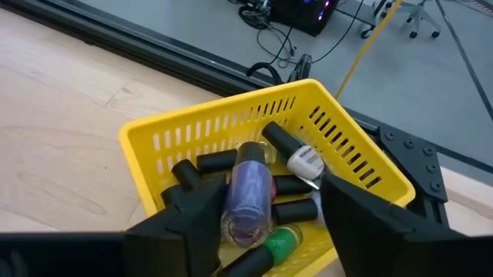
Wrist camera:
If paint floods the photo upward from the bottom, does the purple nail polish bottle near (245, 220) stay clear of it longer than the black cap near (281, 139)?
no
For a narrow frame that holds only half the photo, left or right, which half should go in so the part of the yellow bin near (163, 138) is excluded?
right
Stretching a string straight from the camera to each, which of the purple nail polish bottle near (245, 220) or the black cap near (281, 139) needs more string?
the black cap
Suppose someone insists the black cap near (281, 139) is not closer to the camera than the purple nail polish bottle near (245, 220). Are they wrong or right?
right
